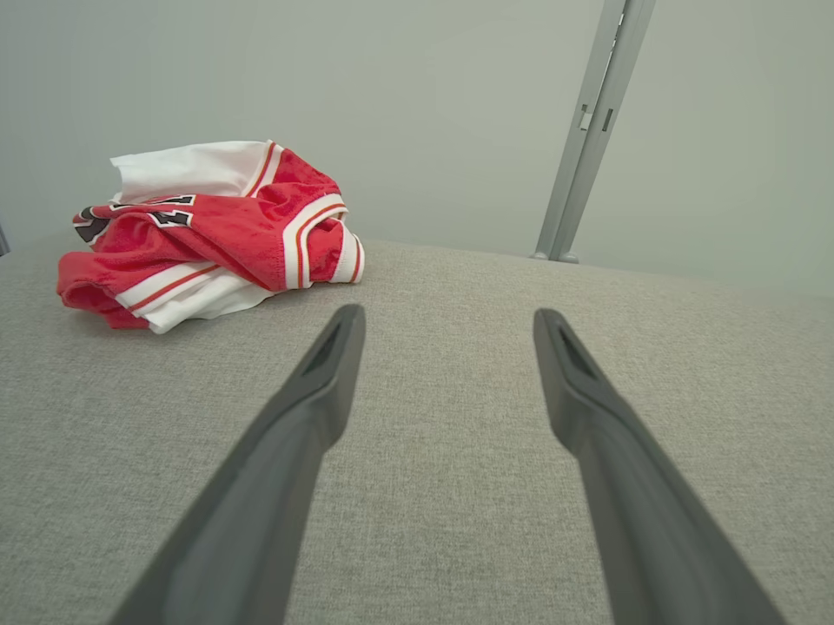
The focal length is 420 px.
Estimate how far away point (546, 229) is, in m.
0.736
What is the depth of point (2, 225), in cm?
61.3
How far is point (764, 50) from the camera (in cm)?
58.4
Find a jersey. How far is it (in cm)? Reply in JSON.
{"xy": [219, 234], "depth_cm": 26.2}
